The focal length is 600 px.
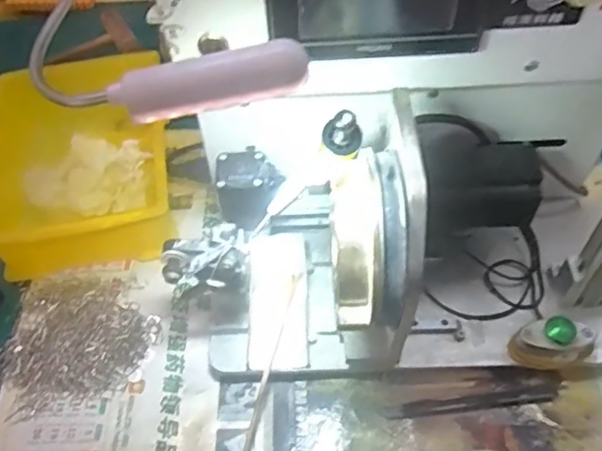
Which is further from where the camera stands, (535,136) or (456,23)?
(535,136)

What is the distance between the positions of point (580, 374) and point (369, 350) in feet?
0.58

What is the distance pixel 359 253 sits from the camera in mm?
369

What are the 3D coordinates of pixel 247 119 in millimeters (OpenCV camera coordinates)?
(-46, -88, 508)

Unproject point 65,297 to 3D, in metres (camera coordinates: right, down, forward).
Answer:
(-0.224, 0.068, 0.558)

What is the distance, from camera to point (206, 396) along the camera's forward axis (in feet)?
1.62

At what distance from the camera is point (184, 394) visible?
19.55 inches

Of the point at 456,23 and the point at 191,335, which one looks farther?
the point at 191,335

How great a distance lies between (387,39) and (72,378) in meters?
0.37

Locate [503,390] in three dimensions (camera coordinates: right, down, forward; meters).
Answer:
(0.164, 0.135, 0.485)

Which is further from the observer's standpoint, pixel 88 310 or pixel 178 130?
pixel 178 130

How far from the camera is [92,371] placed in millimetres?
509

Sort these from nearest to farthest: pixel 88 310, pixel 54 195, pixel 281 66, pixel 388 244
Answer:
pixel 281 66
pixel 388 244
pixel 88 310
pixel 54 195

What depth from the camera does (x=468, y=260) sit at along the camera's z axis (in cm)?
54.9

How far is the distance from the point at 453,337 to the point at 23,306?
0.39m

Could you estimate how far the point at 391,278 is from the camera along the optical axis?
1.180ft

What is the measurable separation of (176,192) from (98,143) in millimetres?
106

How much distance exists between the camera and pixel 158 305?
0.55 metres

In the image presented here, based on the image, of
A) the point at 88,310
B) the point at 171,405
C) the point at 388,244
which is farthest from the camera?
the point at 88,310

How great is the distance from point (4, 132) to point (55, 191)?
0.08m

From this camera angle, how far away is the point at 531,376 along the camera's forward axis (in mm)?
488

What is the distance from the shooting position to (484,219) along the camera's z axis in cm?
50.3

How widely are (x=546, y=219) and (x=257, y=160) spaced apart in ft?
0.92
